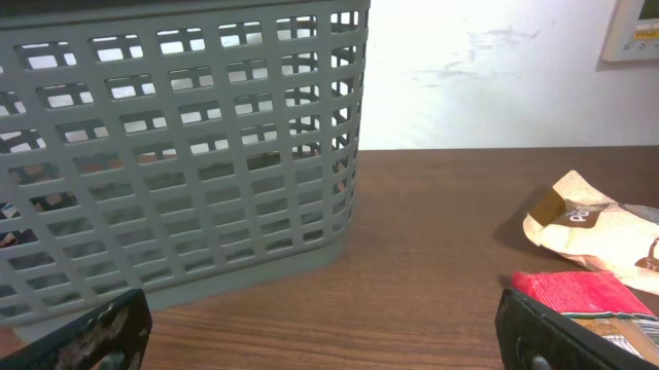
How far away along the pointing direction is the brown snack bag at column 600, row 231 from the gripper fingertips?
About 20.7 cm.
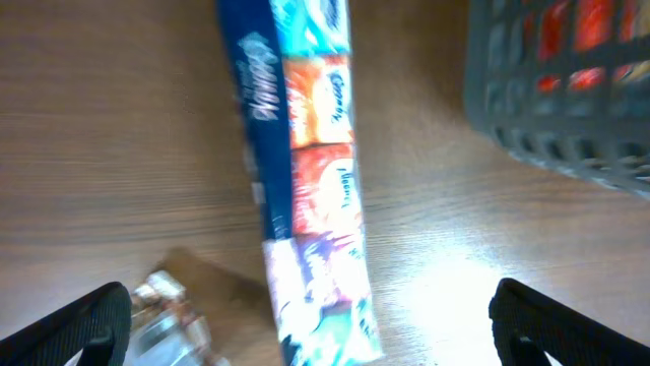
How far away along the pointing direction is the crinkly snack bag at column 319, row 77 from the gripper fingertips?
About 13.5 cm.
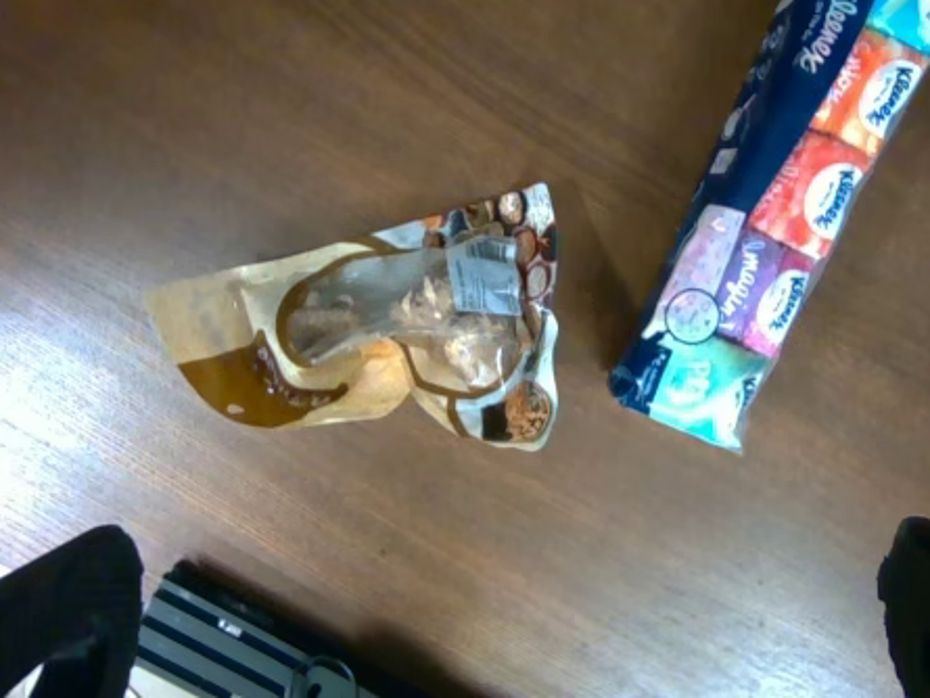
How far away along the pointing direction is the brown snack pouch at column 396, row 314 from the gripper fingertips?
About 25.4 cm.
